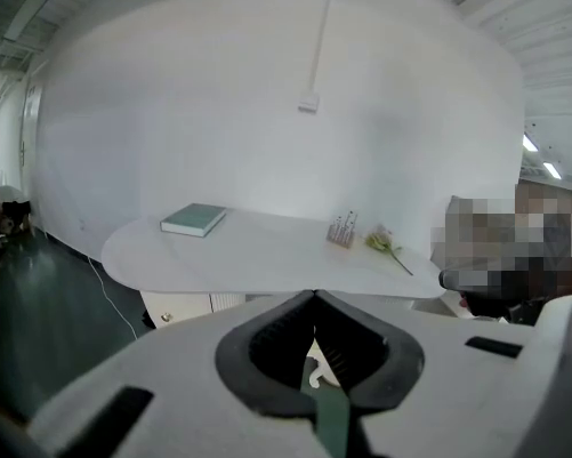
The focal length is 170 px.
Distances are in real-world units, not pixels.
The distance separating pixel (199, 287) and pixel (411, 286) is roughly 576 millimetres.
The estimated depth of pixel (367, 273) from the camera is 493 millimetres.
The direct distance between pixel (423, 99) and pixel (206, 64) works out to 1217 millimetres.
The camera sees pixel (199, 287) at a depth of 379 millimetres.
